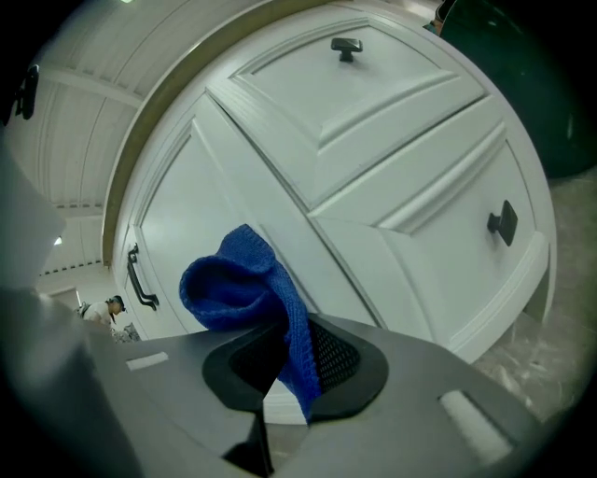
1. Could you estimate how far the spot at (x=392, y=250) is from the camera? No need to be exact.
About 9 centimetres from the camera.
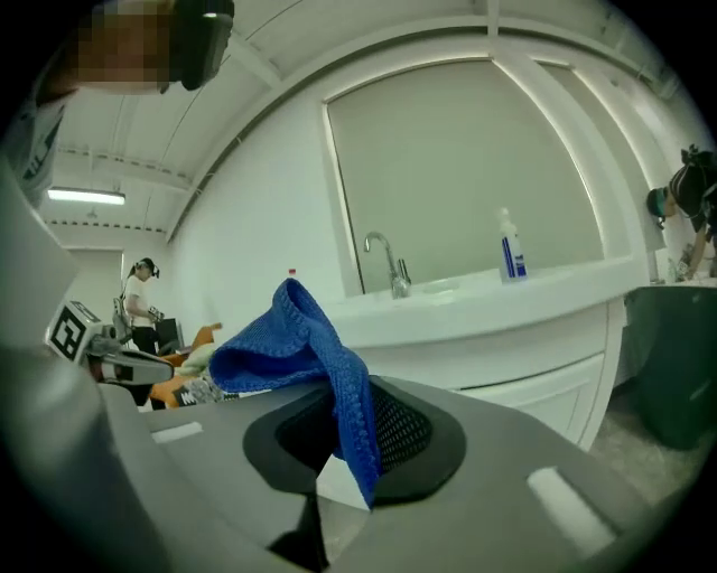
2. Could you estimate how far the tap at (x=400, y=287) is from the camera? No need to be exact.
About 62 centimetres from the camera.
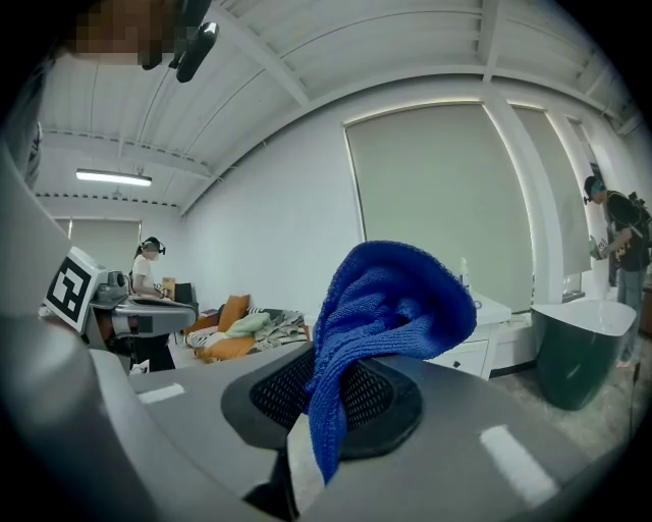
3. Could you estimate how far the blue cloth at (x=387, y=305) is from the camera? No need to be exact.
About 10 centimetres from the camera.
